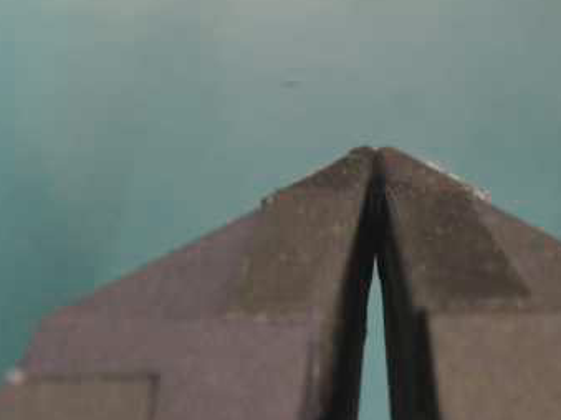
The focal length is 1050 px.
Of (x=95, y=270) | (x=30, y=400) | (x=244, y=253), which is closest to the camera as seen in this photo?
(x=30, y=400)

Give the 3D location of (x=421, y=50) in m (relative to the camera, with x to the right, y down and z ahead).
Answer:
(0.036, -0.041, 0.269)

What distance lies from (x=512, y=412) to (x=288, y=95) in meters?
0.198

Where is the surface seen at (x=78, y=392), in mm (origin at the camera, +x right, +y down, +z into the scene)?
(-14, 12, 74)

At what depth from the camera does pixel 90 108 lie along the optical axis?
262mm

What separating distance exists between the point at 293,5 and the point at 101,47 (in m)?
0.050

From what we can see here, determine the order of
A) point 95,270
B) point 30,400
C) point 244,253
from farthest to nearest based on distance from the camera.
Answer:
point 95,270 > point 244,253 > point 30,400

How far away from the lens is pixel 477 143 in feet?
0.851

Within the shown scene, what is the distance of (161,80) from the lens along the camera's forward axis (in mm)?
265

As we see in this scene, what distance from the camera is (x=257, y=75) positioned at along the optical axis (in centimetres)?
26.6

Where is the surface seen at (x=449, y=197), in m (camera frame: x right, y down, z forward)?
(0.019, -0.001, 0.118)

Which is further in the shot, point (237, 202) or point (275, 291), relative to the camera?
point (237, 202)

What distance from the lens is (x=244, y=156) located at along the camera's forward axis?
0.845 ft

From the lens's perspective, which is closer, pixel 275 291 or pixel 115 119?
pixel 275 291

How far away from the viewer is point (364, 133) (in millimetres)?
260

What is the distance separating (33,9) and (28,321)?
8.3 cm

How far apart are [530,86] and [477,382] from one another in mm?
203

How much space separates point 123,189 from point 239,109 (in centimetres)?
3.5

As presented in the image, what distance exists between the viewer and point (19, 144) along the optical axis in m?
0.258

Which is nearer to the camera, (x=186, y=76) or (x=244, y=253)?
(x=244, y=253)

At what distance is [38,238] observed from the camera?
0.249 metres

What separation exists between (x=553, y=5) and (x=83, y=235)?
135 mm

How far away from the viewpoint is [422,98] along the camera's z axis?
26.4cm
